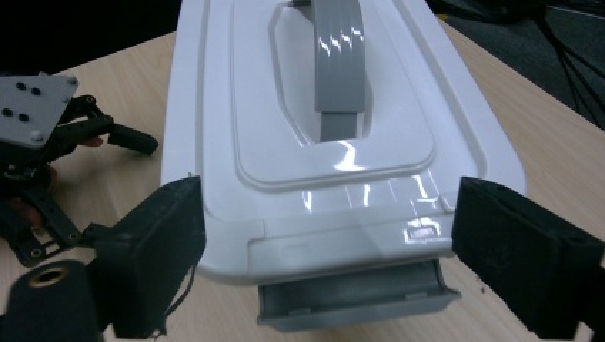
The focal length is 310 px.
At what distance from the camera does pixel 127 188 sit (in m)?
0.299

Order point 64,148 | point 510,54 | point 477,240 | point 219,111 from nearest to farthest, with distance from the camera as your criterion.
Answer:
point 477,240 < point 219,111 < point 64,148 < point 510,54

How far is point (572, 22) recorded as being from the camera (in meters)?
1.364

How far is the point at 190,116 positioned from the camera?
16.3cm

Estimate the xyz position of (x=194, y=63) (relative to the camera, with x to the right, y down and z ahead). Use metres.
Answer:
(-0.063, -0.063, 0.183)

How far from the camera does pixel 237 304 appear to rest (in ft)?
0.792

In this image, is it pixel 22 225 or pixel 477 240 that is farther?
pixel 22 225

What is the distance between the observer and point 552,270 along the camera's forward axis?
0.204 ft

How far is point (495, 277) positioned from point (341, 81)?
107 millimetres

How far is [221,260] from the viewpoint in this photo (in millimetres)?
128

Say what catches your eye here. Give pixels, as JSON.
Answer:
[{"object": "white box", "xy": [336, 143]}]

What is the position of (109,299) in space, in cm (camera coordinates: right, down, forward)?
(-3.9, 2.6, 6.1)

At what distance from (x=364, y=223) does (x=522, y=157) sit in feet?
0.847

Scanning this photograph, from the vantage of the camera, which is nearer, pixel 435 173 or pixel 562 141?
pixel 435 173

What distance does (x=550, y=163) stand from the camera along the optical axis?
301mm

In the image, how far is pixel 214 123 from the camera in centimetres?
16.3

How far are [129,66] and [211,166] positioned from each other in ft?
1.060

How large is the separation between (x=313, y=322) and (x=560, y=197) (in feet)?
0.910
